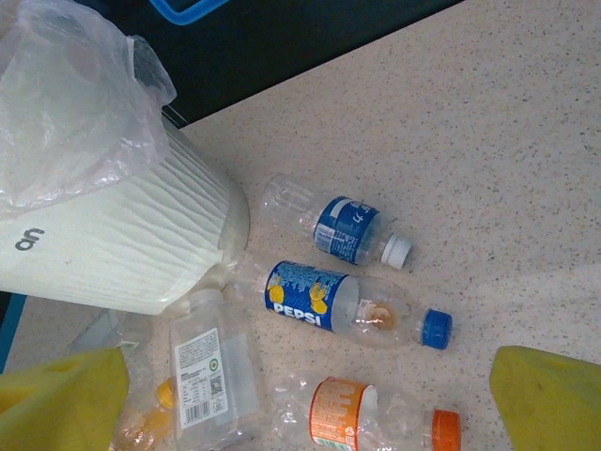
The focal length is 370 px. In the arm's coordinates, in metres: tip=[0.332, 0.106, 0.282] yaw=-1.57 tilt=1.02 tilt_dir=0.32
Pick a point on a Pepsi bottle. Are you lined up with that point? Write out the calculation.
Pepsi bottle: at (329, 301)
Where the gripper would land if lowered straight down: (455, 404)
Gap right in the image ≈ -0.083 m
Gap up in the image ≈ 0.084 m
Image right, in the arm's axes = (cos(yaw), sin(yaw)) = (cos(-1.57), sin(-1.57)) = (0.001, -1.000)
Image up, in the arm's axes = (-sin(yaw), cos(yaw)) = (1.000, 0.001)
Move = gap right × image right + gap up × image up = -0.083 × (0.001, -1.000) + 0.084 × (1.000, 0.001) = (0.084, 0.083) m
Goal = tip + move = (0.332, 0.106) + (0.084, 0.083) = (0.416, 0.189) m
Length of the move = √(0.084² + 0.083²) = 0.118 m
Lined up (within 0.02 m)? 0.118 ≥ 0.02, so no
